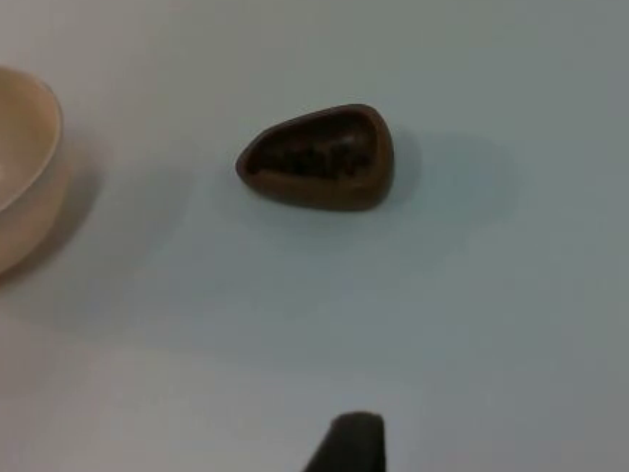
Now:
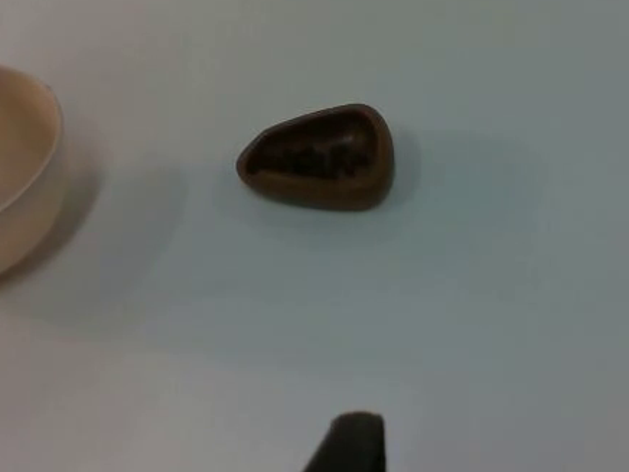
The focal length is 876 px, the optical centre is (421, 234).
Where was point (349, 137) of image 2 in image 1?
[350, 138]
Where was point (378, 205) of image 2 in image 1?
[378, 205]
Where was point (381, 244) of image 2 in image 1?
[381, 244]
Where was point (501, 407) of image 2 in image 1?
[500, 407]
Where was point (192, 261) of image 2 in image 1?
[192, 262]
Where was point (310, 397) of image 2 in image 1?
[310, 397]
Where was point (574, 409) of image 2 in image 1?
[573, 409]
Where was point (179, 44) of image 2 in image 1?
[179, 44]
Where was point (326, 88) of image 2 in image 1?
[326, 88]
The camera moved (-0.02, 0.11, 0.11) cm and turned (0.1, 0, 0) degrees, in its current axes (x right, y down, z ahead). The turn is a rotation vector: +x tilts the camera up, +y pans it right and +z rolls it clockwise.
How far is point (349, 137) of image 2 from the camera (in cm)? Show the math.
Match in image 1: (350, 138)
Lens distortion: small
Corrected for the turn = (350, 138) rotated by (-0.1, 0, 0) degrees = (350, 140)
Parallax in y = 140 - 137 = 3 px, too small to triangulate
Estimated depth ≈ 51.6 cm
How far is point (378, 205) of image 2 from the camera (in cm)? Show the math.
Match in image 1: (378, 205)
Lens distortion: small
Corrected for the turn = (378, 205) rotated by (-0.1, 0, 0) degrees = (378, 207)
Parallax in y = 207 - 205 = 2 px, too small to triangulate
Estimated depth ≈ 52.0 cm
